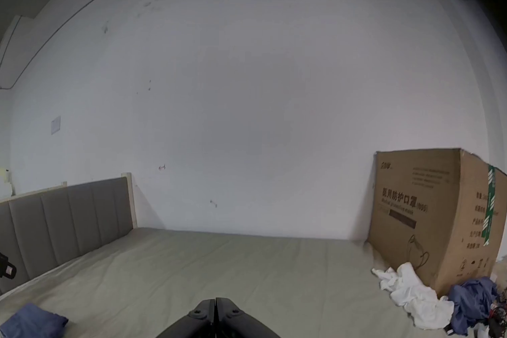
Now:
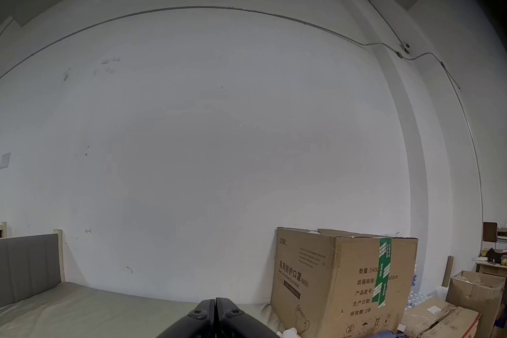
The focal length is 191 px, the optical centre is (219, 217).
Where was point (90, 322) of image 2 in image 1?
[173, 264]
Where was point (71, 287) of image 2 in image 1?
[145, 232]
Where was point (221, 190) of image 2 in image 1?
[313, 108]
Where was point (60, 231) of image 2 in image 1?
[129, 174]
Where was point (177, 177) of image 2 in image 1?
[261, 95]
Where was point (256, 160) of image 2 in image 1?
[345, 77]
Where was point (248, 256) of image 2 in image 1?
[348, 183]
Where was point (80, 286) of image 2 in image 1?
[156, 229]
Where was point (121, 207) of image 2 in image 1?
[199, 134]
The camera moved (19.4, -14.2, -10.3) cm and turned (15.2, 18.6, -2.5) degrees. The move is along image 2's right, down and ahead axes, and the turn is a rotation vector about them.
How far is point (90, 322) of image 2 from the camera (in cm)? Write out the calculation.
Same point in image 1: (173, 264)
Lens distortion: too large to triangulate
Depth by eye ≈ 67.5 cm
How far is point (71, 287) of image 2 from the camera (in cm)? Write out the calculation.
Same point in image 1: (145, 232)
Lens distortion: too large to triangulate
Depth by eye ≈ 99.5 cm
